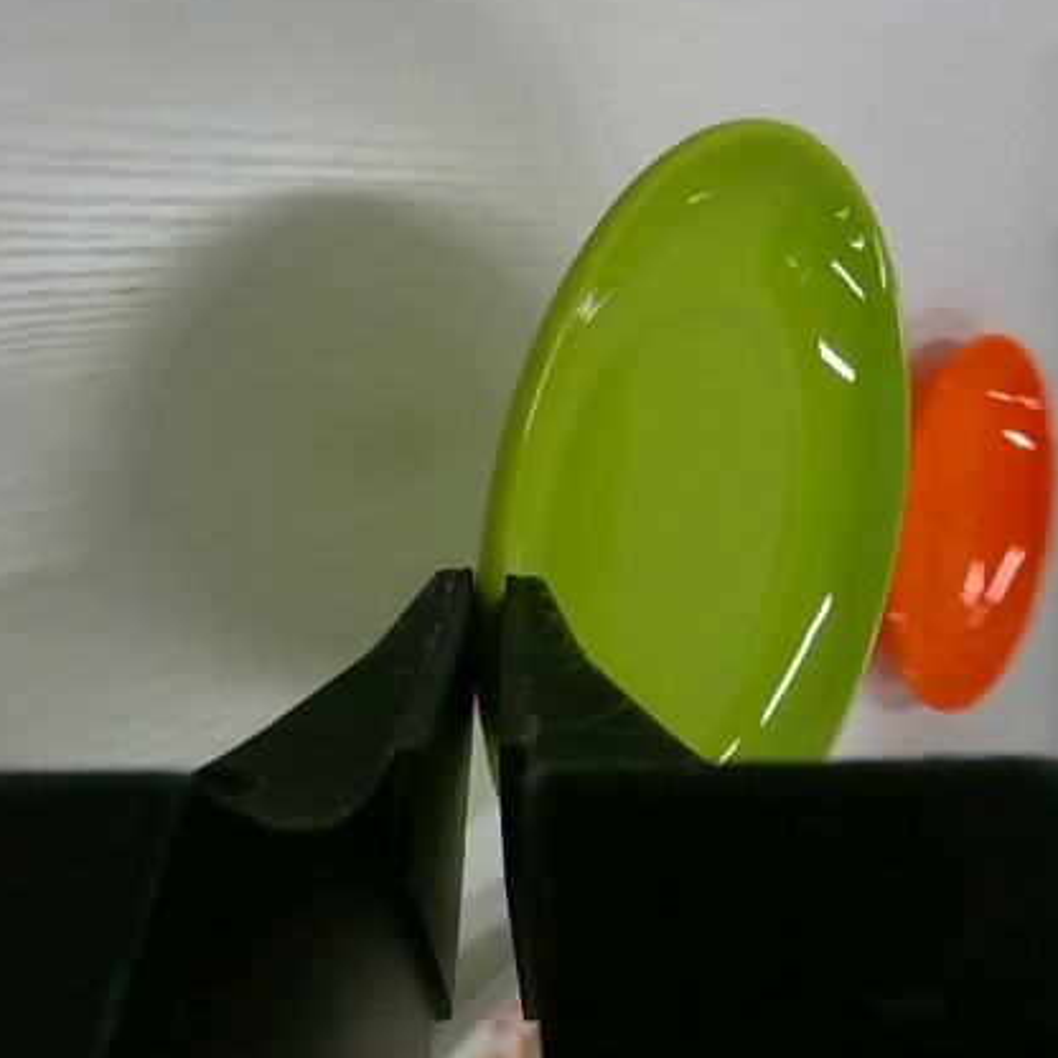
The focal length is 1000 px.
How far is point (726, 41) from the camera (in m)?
0.28
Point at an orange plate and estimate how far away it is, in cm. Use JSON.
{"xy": [970, 522], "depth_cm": 41.7}
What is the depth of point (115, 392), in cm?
17.6
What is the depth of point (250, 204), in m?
0.19
